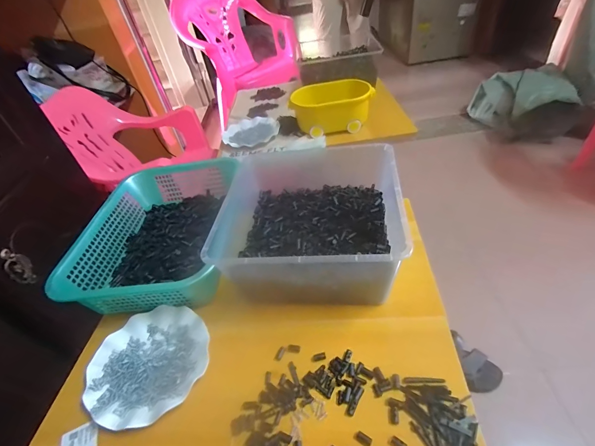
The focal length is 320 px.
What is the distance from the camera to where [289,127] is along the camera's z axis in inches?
39.26

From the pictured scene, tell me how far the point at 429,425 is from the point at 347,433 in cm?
10.0

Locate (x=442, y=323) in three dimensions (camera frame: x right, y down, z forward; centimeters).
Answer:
(21.9, 15.1, 48.6)

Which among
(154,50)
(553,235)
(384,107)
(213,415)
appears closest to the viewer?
(213,415)

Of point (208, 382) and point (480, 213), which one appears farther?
point (480, 213)

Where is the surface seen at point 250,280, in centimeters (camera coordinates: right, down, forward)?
(-7.6, 9.4, 51.9)

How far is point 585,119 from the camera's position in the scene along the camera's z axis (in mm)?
1452

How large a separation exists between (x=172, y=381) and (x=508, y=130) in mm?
1855

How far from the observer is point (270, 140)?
3.213ft

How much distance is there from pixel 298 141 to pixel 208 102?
180.4cm

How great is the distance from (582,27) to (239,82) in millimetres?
1736

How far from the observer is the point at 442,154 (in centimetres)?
156.4

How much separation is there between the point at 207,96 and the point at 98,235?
6.862ft

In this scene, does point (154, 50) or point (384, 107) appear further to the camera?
point (154, 50)

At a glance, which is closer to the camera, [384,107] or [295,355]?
[295,355]

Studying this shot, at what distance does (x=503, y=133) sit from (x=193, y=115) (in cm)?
152.2

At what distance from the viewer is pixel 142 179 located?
0.789 m

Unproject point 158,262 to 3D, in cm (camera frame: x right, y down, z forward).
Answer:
(-27.3, 7.7, 63.1)

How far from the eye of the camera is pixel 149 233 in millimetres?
727

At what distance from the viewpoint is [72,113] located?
115.4cm

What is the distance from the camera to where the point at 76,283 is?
0.579 metres

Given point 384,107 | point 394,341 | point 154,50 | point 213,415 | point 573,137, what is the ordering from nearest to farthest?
1. point 213,415
2. point 394,341
3. point 384,107
4. point 573,137
5. point 154,50

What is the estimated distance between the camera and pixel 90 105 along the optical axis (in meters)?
1.208
